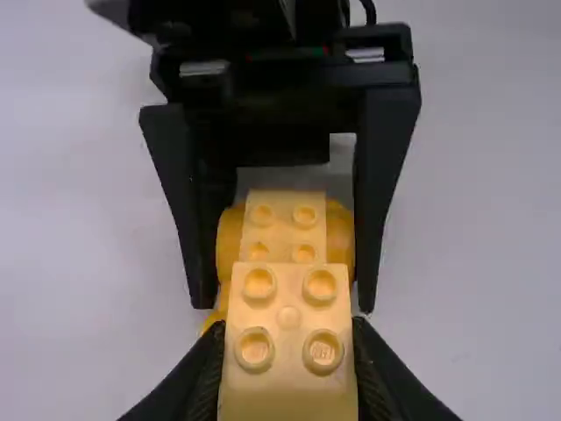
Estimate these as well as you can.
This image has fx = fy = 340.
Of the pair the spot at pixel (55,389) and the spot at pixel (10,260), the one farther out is the spot at pixel (10,260).
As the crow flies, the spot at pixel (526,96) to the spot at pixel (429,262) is 5.9 in.
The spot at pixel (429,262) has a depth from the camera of 6.4 in.
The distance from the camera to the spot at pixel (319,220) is 4.9 in.
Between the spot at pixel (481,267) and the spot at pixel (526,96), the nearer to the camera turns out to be the spot at pixel (481,267).
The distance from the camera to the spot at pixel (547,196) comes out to 7.1 in.
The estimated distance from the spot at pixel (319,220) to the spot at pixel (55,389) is 5.0 in.
